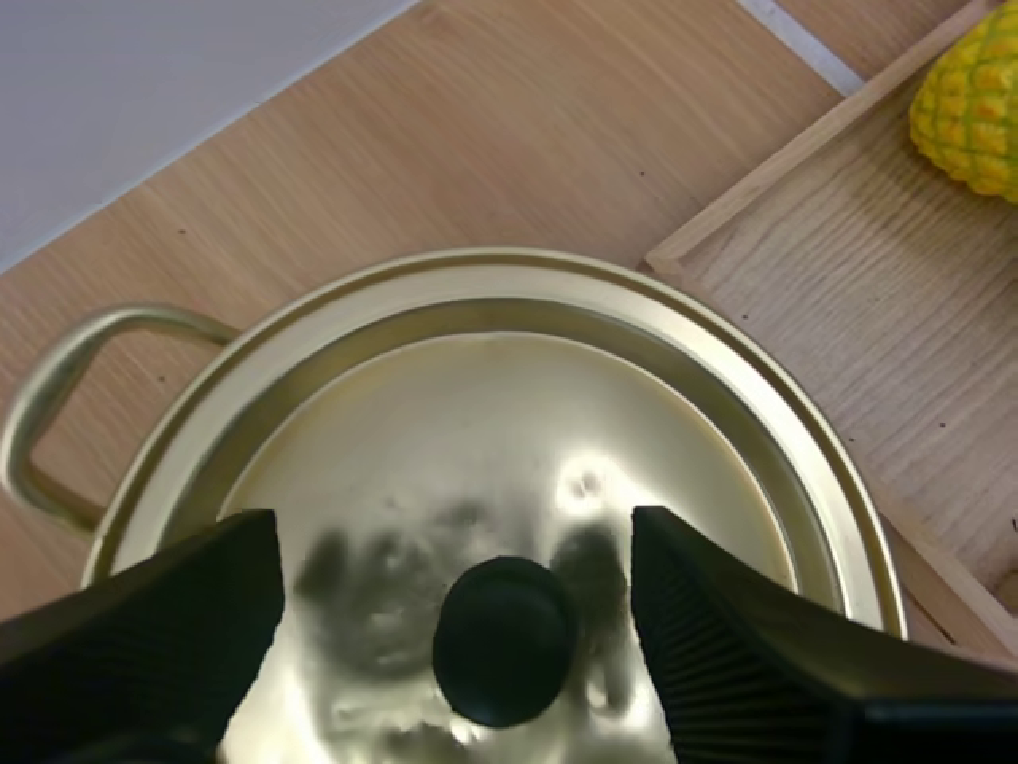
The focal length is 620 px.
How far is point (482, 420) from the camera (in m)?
0.141
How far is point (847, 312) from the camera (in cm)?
21.6
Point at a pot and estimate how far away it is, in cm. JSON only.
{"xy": [509, 430], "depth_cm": 14.0}
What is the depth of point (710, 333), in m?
0.145
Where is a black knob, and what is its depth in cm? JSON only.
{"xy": [506, 642], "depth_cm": 10.3}
